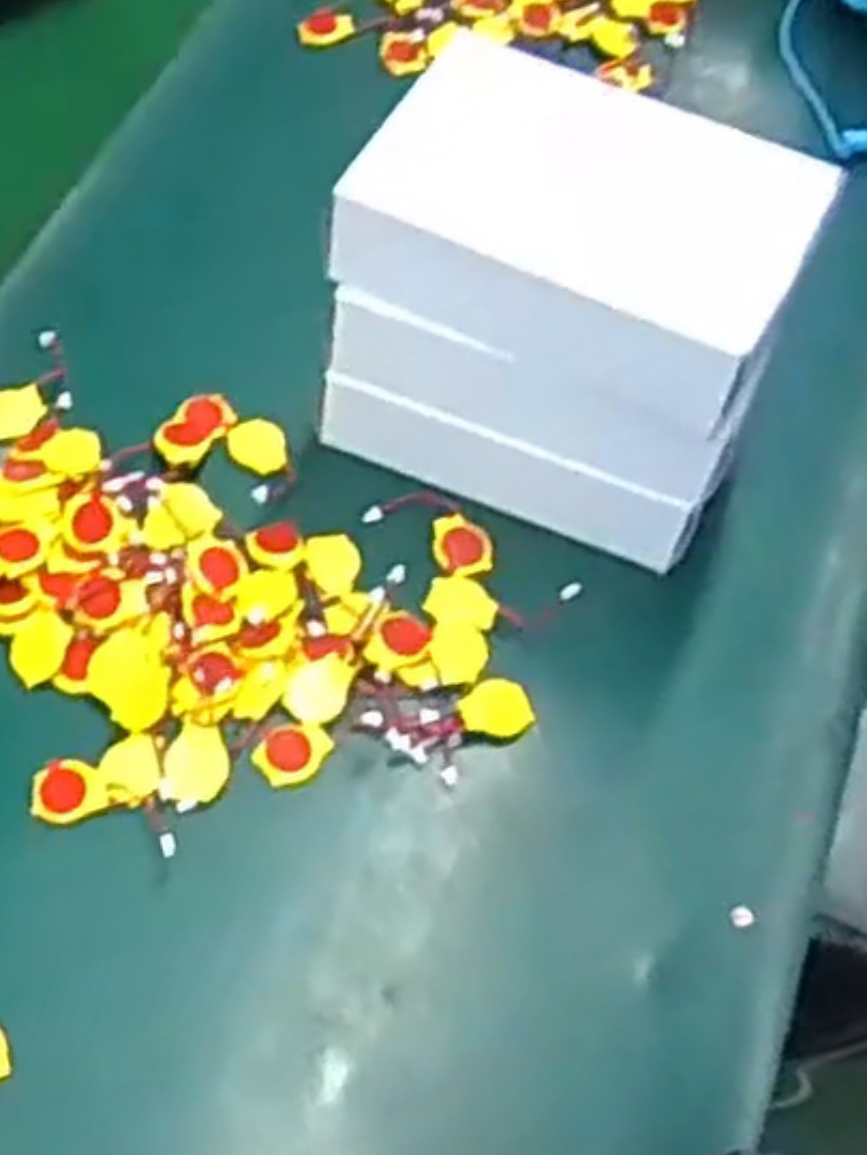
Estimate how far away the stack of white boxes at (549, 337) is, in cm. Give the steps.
Endpoints: (330, 207), (764, 371)
Real span ≈ 15.8 cm
Span in the image = √((764 − 330)² + (371 − 207)²) = 464 px
Focal length ≈ 1470 px
Distance = focal length × real span / span in the image = 1470 × 15.8 / 464 = 50.1 cm
